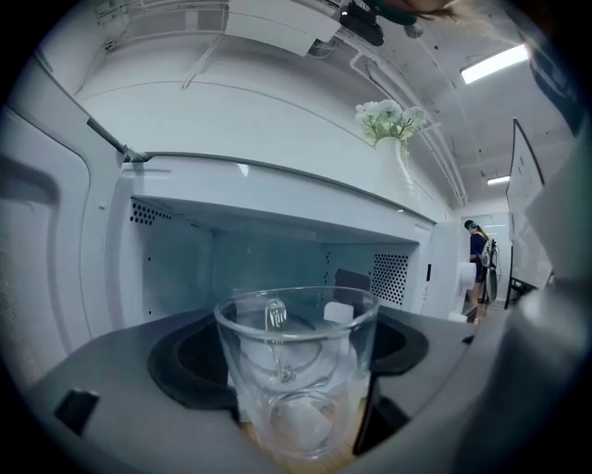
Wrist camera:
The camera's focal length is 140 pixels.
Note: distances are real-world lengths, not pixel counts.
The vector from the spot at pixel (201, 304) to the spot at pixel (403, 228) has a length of 37.7 centimetres.
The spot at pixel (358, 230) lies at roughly 11.4 centimetres from the camera.
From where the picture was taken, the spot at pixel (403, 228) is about 12.5 centimetres away.
